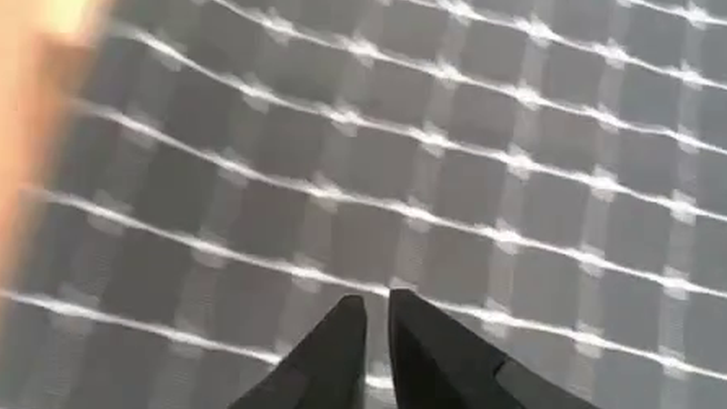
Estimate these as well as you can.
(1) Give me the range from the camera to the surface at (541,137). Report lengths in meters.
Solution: 0.218 meters from the camera.
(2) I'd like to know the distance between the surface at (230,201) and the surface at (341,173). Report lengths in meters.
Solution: About 0.043 meters.
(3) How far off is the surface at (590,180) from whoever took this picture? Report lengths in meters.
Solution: It's about 0.216 meters away.
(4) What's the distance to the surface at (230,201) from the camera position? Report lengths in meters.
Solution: Maybe 0.191 meters.
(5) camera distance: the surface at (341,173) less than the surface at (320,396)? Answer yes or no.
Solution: No.
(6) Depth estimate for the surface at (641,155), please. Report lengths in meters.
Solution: Approximately 0.223 meters.
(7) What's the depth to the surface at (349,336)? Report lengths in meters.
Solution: Close to 0.083 meters.
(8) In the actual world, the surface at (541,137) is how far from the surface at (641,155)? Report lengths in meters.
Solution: Just about 0.043 meters.
